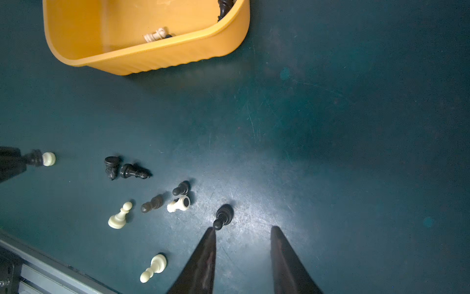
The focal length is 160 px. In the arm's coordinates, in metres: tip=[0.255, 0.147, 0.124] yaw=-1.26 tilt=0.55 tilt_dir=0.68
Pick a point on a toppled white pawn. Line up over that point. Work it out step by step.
Toppled white pawn: pixel (116, 222)
Going straight down, the gripper lands at: (258, 191)
Gap right in the picture: about -0.202 m
Gap up in the picture: about -0.047 m
Picture right, in the arm's axes = (cos(yaw), sin(yaw)) = (cos(-1.26), sin(-1.26)) = (0.306, -0.952)
Picture up, in the arm's axes = (-sin(yaw), cos(yaw)) = (0.952, 0.306)
Move = gap right * picture right + gap up * picture up = -0.202 * (0.306, -0.952) + (-0.047) * (0.952, 0.306) = (-0.107, 0.178) m
Target = tip + move = (0.255, 0.147) + (-0.107, 0.178) = (0.148, 0.325) m
Distance to move = sqrt((-0.107)^2 + 0.178^2) = 0.208 m
Lined up before moving (within 0.02 m)? 0.208 >= 0.02, so no
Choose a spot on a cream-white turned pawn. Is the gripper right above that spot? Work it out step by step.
Cream-white turned pawn: pixel (182, 204)
Going straight down, the gripper lands at: (258, 191)
Gap right in the picture: about -0.097 m
Gap up in the picture: about -0.017 m
Picture right, in the arm's axes = (cos(yaw), sin(yaw)) = (cos(-1.26), sin(-1.26)) = (0.306, -0.952)
Picture up, in the arm's axes = (-sin(yaw), cos(yaw)) = (0.952, 0.306)
Move = gap right * picture right + gap up * picture up = -0.097 * (0.306, -0.952) + (-0.017) * (0.952, 0.306) = (-0.046, 0.087) m
Target = tip + move = (0.255, 0.147) + (-0.046, 0.087) = (0.209, 0.234) m
Distance to move = sqrt((-0.046)^2 + 0.087^2) = 0.098 m
Lined up (within 0.02 m)? 0.098 >= 0.02, so no
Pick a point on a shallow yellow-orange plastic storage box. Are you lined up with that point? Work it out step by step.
Shallow yellow-orange plastic storage box: pixel (95, 31)
Going straight down, the gripper lands at: (258, 191)
Gap right in the picture: about -0.231 m
Gap up in the picture: about 0.207 m
Picture right, in the arm's axes = (cos(yaw), sin(yaw)) = (cos(-1.26), sin(-1.26)) = (0.306, -0.952)
Picture up, in the arm's axes = (-sin(yaw), cos(yaw)) = (0.952, 0.306)
Move = gap right * picture right + gap up * picture up = -0.231 * (0.306, -0.952) + 0.207 * (0.952, 0.306) = (0.126, 0.283) m
Target = tip + move = (0.255, 0.147) + (0.126, 0.283) = (0.381, 0.430) m
Distance to move = sqrt(0.126^2 + 0.283^2) = 0.310 m
Lined up (within 0.02 m)? 0.310 >= 0.02, so no
